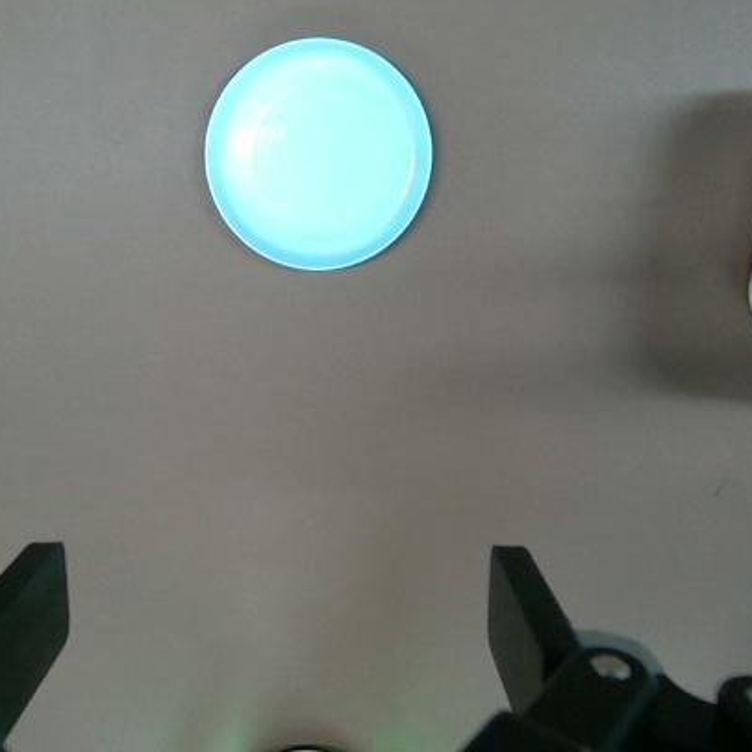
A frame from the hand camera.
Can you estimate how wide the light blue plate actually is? approximately 18.3 cm
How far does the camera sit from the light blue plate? approximately 59.2 cm
